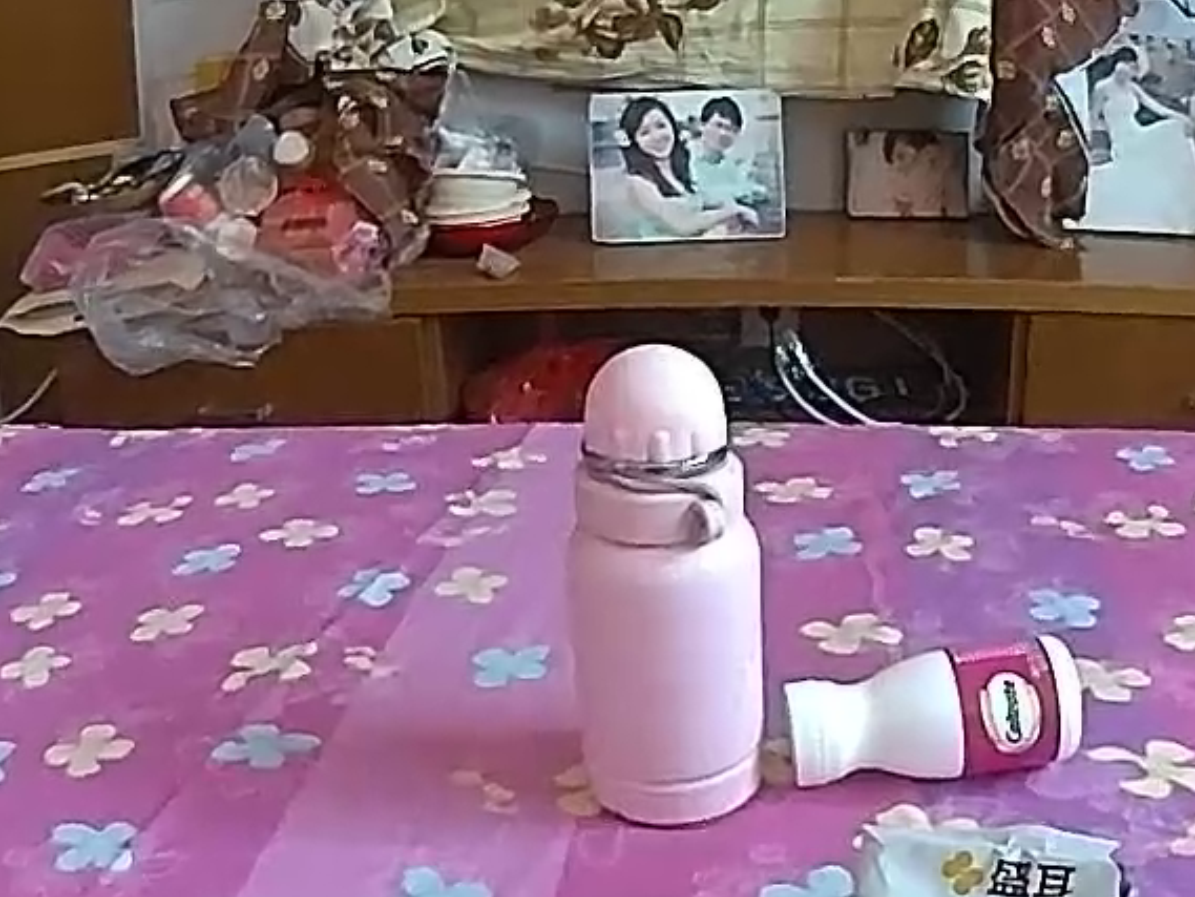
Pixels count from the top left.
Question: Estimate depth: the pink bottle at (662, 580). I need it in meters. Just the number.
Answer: 0.417

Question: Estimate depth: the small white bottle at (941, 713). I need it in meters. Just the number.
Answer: 0.461

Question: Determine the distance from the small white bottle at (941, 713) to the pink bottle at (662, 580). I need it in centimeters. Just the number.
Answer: 11.6

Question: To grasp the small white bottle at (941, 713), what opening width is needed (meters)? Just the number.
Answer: 0.046

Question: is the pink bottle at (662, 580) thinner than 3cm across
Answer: no

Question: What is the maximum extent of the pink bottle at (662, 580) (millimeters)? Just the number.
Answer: 168

